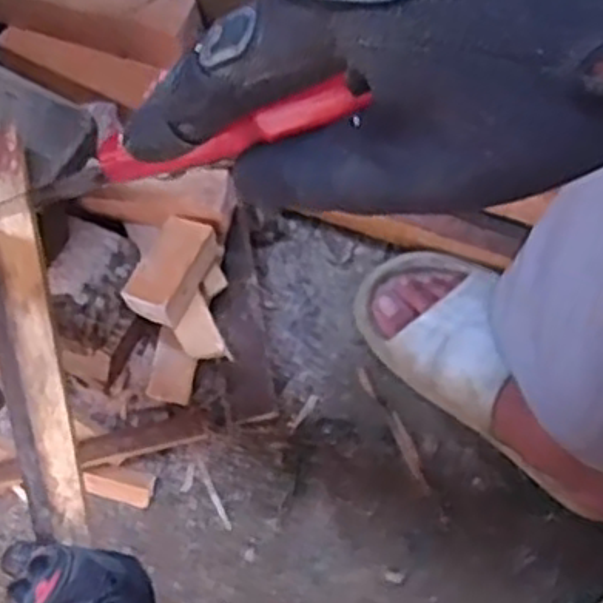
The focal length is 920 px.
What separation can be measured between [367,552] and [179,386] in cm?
21.6

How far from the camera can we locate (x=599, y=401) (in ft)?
2.079

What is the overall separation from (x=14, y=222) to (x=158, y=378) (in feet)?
0.790

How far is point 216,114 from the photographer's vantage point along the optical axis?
0.901 feet

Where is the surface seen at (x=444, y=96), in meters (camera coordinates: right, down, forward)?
(0.036, -0.052, 0.236)

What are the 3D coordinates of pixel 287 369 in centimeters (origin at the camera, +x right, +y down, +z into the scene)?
(-1.3, 6.1, 82.0)

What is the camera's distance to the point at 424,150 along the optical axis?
0.810 feet

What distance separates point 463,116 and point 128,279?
531 millimetres

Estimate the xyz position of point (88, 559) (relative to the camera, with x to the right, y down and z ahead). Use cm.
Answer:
(-13.0, 15.8, 54.9)

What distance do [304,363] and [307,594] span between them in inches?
7.92

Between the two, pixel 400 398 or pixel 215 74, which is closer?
pixel 215 74

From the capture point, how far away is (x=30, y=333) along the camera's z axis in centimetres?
58.8

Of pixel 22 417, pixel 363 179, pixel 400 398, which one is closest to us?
pixel 363 179

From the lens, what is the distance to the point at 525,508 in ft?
2.592

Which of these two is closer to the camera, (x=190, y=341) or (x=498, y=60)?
(x=498, y=60)

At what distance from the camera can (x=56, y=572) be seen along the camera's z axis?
543 mm

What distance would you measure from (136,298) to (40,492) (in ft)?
0.610

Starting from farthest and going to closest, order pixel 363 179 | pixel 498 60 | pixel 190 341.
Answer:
pixel 190 341 > pixel 363 179 > pixel 498 60

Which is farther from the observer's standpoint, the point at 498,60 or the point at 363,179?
the point at 363,179

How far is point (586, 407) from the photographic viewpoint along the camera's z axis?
64.3cm

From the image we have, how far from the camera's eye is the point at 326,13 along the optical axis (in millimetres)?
235

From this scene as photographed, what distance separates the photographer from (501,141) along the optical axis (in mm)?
240

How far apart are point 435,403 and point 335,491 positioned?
11.5 cm
